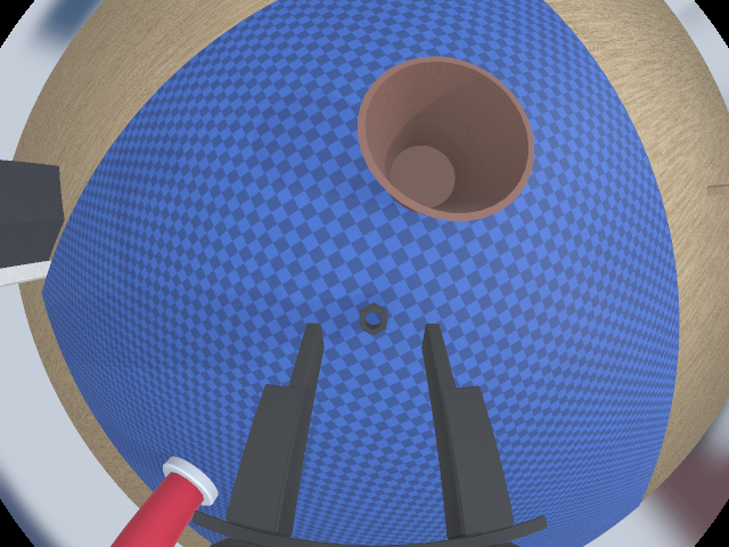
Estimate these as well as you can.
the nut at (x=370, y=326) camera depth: 0.189 m
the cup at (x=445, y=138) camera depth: 0.149 m
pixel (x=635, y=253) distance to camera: 0.165 m
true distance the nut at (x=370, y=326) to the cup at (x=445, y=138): 0.138 m
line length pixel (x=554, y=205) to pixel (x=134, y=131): 0.419 m
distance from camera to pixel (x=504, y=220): 0.175 m
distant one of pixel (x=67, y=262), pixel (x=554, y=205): Pixel (x=67, y=262)
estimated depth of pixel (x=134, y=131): 0.188 m
